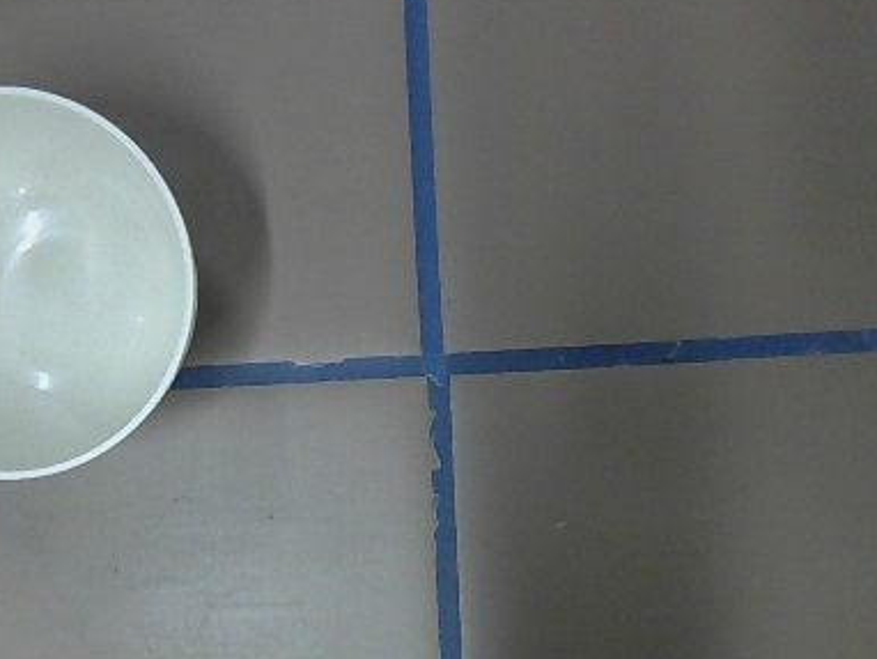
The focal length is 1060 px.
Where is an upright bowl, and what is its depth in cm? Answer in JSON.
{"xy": [5, 283], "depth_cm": 47.3}
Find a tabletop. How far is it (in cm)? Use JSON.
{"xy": [708, 584], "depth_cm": 47.1}
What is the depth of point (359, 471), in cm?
47.6
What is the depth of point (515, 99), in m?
0.458
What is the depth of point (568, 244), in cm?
46.2
